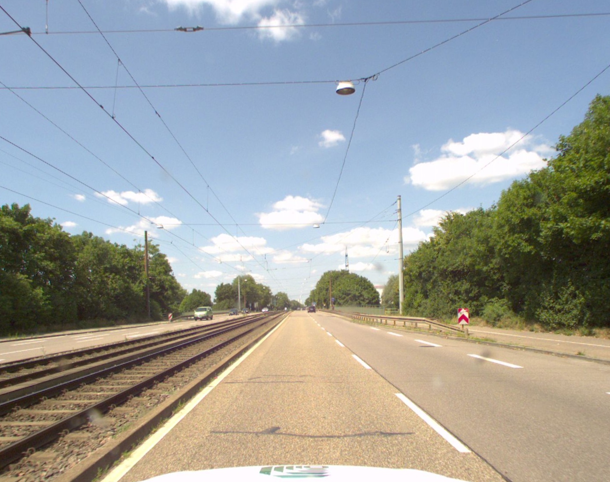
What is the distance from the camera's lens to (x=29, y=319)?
3267 cm

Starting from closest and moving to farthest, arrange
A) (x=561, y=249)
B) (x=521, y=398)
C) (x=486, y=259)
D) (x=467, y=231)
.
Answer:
(x=521, y=398) < (x=561, y=249) < (x=486, y=259) < (x=467, y=231)

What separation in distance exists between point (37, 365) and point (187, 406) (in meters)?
7.79

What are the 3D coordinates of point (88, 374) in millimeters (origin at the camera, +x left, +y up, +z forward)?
(5123, -3083, 9438)

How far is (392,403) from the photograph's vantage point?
633 cm

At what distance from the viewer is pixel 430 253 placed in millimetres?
32072

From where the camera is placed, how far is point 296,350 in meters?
14.0

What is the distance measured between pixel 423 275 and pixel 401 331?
8.19m

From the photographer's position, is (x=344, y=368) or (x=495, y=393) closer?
(x=495, y=393)

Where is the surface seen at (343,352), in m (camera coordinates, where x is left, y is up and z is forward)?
(-1.23, -3.61, 13.58)

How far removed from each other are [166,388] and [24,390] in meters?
2.55

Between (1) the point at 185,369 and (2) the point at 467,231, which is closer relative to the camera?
(1) the point at 185,369

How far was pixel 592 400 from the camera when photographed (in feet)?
21.3

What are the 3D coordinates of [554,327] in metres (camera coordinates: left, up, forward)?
(-10.98, -3.84, 18.89)

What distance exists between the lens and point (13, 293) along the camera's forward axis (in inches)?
1238

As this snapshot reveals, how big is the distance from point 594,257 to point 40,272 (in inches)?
1843

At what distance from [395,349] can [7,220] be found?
3487 cm

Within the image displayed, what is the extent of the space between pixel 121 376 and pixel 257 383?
11.0 ft

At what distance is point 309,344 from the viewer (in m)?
16.4

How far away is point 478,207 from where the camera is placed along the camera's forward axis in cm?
3436

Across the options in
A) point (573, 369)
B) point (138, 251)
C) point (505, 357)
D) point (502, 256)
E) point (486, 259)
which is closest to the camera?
point (573, 369)

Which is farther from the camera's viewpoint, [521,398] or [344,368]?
[344,368]

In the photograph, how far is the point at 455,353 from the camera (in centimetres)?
1304
